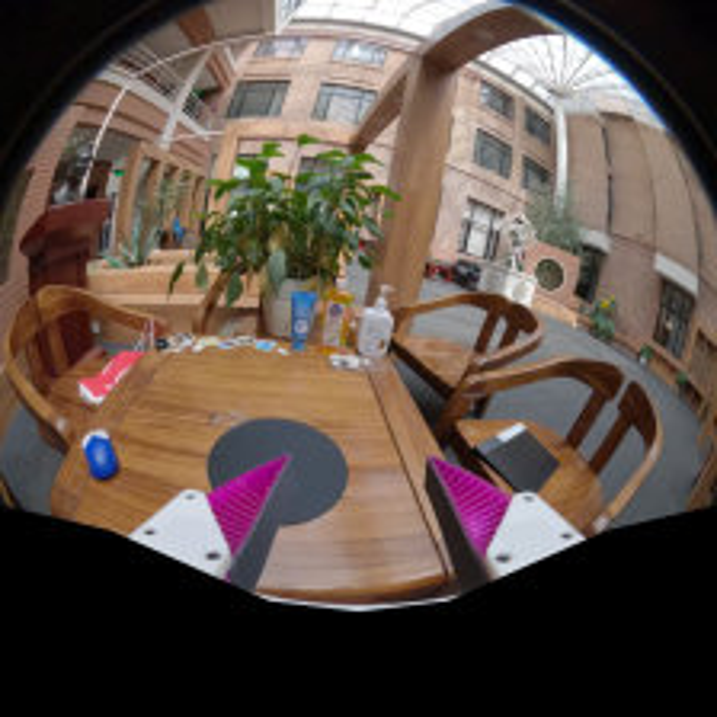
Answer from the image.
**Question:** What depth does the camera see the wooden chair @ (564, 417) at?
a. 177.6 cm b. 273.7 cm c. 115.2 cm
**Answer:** a

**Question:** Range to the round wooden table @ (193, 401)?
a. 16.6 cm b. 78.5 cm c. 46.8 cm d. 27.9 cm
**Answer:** c

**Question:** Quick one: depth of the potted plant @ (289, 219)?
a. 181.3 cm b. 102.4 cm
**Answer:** b

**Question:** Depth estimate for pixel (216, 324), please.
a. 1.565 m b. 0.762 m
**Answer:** a

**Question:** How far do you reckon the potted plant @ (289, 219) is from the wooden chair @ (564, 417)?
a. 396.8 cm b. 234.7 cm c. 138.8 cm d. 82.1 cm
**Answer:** b

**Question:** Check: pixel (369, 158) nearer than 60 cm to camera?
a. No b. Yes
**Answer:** a

